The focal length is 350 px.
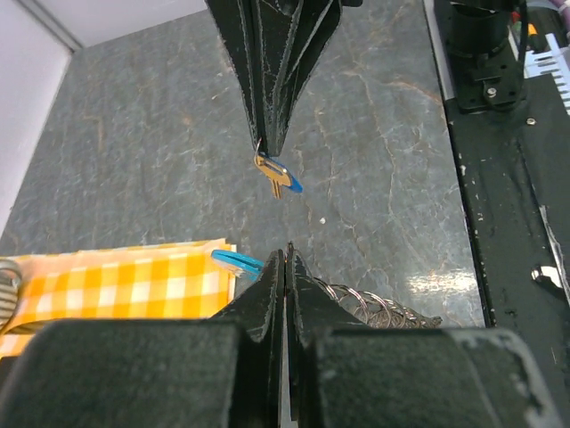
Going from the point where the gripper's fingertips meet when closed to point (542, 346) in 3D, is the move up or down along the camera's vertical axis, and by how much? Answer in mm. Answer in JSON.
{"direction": "down", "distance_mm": 92}

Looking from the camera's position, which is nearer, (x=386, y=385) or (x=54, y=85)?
(x=386, y=385)

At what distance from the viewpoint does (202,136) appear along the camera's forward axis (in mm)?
520

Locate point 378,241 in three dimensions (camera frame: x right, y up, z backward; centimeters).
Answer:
(9.4, -2.8, -37.5)

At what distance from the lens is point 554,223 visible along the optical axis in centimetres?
32.5

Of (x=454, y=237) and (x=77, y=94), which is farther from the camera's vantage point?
(x=77, y=94)

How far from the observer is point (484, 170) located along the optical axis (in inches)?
14.49

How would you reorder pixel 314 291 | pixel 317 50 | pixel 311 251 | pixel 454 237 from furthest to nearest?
1. pixel 311 251
2. pixel 454 237
3. pixel 317 50
4. pixel 314 291

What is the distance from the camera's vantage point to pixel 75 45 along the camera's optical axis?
77.5 centimetres

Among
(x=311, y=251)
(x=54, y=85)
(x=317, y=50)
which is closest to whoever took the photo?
(x=317, y=50)

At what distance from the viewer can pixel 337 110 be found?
0.463 metres

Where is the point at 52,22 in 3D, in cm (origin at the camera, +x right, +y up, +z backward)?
(-50.3, 40.6, -73.0)

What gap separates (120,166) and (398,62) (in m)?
0.441

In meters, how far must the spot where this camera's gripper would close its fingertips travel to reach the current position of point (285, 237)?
0.261

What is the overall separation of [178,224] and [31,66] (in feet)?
1.765

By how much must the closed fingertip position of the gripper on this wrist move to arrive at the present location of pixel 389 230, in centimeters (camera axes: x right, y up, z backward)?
(10.9, 0.2, -22.6)

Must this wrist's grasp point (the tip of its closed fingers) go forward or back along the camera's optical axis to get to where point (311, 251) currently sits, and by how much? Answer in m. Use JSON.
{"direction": "forward", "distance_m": 0.244}

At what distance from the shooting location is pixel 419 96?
432mm

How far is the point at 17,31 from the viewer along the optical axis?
68.0 cm

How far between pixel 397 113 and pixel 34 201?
0.597 metres

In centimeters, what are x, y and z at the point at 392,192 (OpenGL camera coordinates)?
(11.5, 2.6, -39.3)

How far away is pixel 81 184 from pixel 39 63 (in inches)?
13.75

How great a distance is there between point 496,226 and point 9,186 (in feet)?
2.498

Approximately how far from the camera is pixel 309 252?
0.394 m

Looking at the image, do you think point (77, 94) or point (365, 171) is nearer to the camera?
point (365, 171)

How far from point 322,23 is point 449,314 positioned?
0.277m

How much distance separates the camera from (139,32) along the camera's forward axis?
70.0 centimetres
